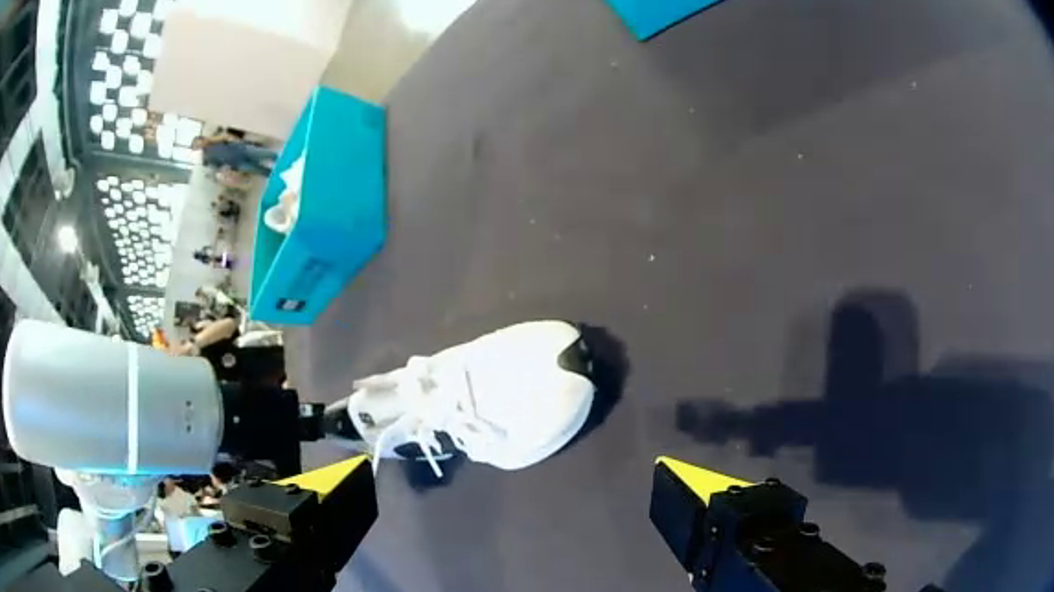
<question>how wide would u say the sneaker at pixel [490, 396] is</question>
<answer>~0.092 m</answer>
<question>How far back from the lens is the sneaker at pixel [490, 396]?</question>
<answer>~0.261 m</answer>
